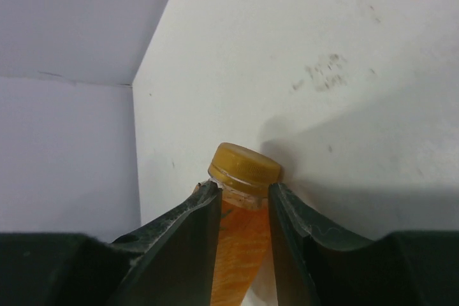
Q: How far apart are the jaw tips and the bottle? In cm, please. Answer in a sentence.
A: The fingertips are 0.9 centimetres from the bottle.
